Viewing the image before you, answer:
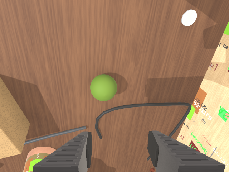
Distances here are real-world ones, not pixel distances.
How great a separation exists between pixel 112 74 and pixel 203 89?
472mm

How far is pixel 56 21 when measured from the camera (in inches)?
7.98

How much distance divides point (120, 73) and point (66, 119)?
127mm

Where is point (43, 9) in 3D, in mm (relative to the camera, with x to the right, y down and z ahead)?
(-84, -90, 193)

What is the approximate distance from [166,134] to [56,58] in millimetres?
281

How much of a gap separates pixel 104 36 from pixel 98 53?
1.02 inches

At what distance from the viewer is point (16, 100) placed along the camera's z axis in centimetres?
25.1

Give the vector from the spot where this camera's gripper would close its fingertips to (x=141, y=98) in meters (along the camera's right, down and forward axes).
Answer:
(0.044, -0.019, 0.175)

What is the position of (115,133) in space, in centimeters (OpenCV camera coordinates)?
(0.1, 9.7, 33.9)

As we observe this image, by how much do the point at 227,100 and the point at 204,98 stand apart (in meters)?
0.090

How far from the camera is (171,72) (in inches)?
11.13

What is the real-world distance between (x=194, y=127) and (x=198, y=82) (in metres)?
0.421

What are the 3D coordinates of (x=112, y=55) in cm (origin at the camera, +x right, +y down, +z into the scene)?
(-0.4, -4.4, 24.3)

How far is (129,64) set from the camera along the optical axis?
0.847 ft

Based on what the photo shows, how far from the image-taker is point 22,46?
0.688ft

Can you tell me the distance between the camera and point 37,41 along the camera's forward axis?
21.0cm

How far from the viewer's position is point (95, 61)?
0.243m

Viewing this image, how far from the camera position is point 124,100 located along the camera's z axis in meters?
0.295

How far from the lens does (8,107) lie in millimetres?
226
